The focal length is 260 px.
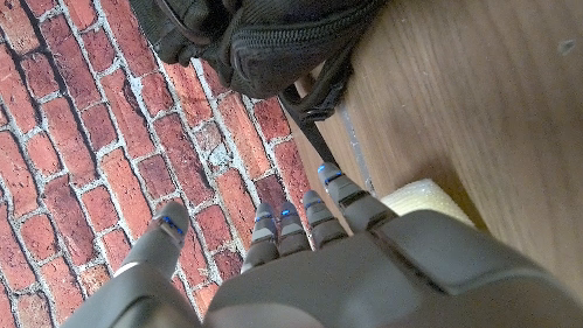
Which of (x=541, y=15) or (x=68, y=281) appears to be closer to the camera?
(x=541, y=15)

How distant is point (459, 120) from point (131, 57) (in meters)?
0.604

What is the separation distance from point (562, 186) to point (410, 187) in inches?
2.61

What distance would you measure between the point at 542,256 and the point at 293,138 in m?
0.452

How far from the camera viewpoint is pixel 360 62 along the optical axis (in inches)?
9.69

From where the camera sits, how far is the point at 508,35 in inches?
5.23

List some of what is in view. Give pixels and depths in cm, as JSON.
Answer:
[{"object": "sticky note", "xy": [428, 194], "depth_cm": 17.4}]

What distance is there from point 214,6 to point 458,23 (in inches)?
5.23

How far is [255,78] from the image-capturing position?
17.7cm

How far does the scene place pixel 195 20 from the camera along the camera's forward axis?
16.9cm

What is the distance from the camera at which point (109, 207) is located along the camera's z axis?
0.502 meters

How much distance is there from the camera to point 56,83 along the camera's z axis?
1.666ft

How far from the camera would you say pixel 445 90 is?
172 millimetres

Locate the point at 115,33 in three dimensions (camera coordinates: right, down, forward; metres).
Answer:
(-0.378, -0.256, 0.531)

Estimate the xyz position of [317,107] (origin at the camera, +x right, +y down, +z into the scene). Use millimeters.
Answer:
(24, -51, 275)

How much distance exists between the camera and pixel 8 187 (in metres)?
0.472

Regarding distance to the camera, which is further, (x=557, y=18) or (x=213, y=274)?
(x=213, y=274)
